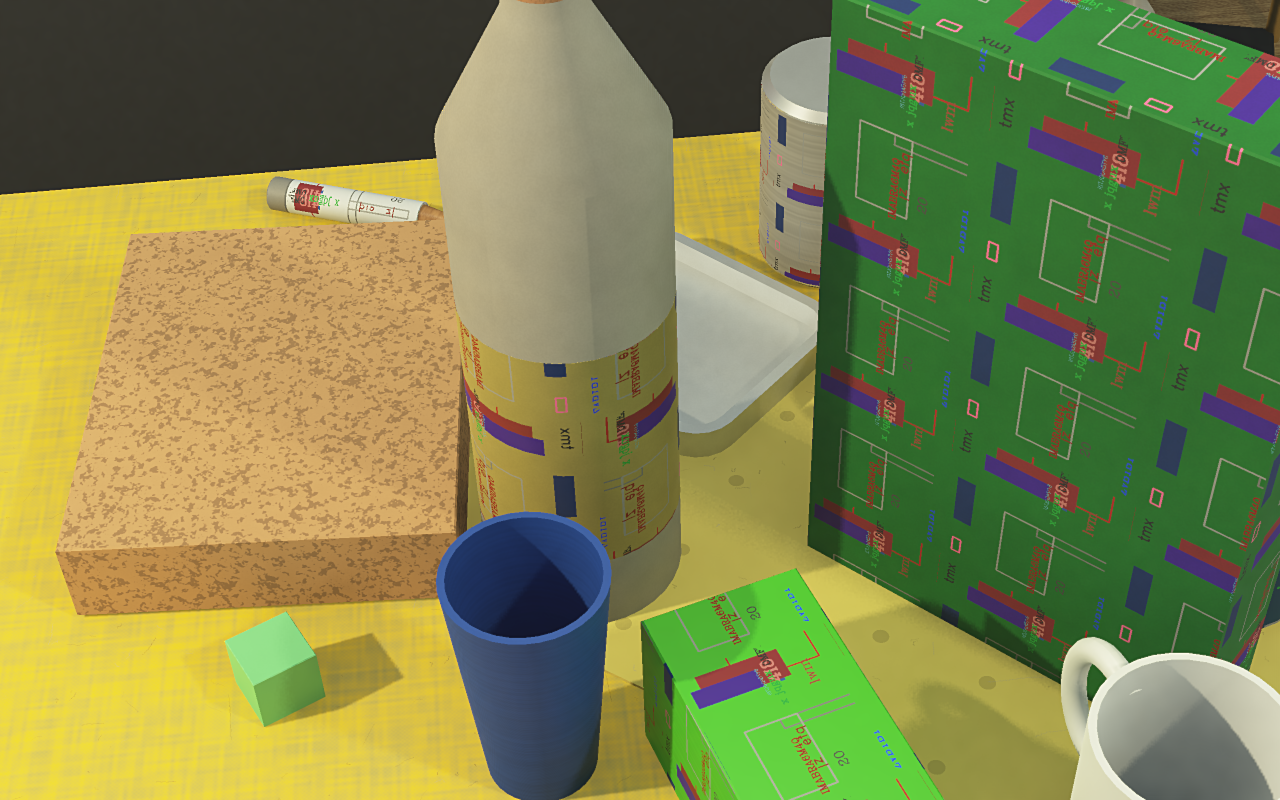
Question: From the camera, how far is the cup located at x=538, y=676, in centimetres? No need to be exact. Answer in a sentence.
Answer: From the lens, the cup located at x=538, y=676 is about 72 cm away.

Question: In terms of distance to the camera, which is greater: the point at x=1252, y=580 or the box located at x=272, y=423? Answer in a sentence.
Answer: Comparing how far the point at x=1252, y=580 and the box located at x=272, y=423 are from the camera, the farther is the box located at x=272, y=423.

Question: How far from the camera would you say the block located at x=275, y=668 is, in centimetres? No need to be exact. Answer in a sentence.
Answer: The block located at x=275, y=668 lies at roughly 80 cm from the camera.

